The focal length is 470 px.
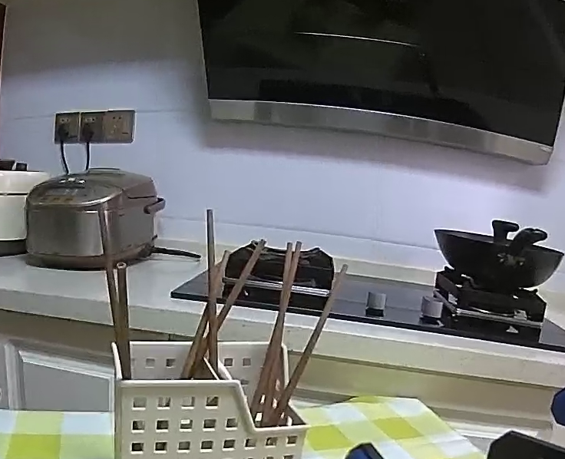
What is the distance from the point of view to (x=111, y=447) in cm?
43.8

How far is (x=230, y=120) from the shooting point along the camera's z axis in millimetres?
1272

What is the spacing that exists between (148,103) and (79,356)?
80.0cm

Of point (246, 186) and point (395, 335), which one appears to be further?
point (246, 186)

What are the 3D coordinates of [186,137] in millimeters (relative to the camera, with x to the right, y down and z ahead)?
(-256, -258, 1284)

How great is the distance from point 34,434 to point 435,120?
3.536 feet

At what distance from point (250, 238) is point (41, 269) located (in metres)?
0.569

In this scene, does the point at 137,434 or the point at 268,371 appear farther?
the point at 268,371

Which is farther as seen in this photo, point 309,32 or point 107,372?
point 309,32

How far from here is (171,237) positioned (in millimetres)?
1298

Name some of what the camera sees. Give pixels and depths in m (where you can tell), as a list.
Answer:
- wok (500, 259): 0.848 m
- black hob (388, 305)
- cream perforated utensil holder (208, 455): 0.312 m
- white counter (12, 275)
- range hood (381, 6): 0.985 m

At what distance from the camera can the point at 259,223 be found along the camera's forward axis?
4.210 feet

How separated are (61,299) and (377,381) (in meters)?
0.524

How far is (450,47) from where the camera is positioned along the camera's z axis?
3.327 feet

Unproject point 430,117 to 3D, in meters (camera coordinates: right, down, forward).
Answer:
(0.376, -0.283, 1.121)

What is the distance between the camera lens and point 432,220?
1248 mm

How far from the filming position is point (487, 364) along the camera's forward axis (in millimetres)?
658

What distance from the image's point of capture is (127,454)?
0.945ft
